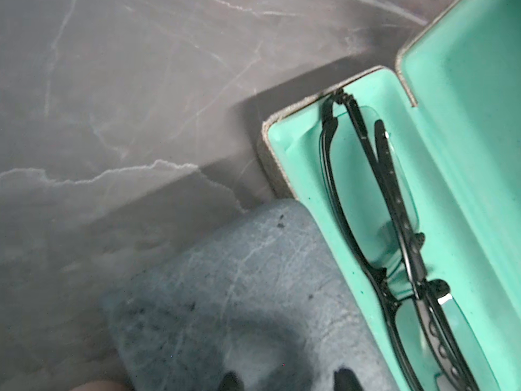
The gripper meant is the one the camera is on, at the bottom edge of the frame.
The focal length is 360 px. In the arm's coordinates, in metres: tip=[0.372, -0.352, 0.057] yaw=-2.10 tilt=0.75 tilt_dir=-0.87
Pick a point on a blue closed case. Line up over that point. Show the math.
Blue closed case: pixel (232, 307)
Going straight down, the gripper lands at: (295, 379)
Offset right in the image ≈ -0.018 m
Offset up in the image ≈ 0.019 m
Image right, in the arm's axes = (cos(yaw), sin(yaw)) = (cos(-2.10), sin(-2.10)) = (-0.505, -0.863)
Image up, in the arm's axes = (-sin(yaw), cos(yaw)) = (0.863, -0.505)
Move = offset right · image right + offset up · image up = -0.018 · (-0.505, -0.863) + 0.019 · (0.863, -0.505) = (0.025, 0.006) m
New position = tip + move = (0.372, -0.352) + (0.025, 0.006) = (0.397, -0.346) m
Length of the move = √(0.025² + 0.006²) = 0.026 m
Lined up to begin with (within 0.02 m)? 0.026 ≥ 0.02, so no
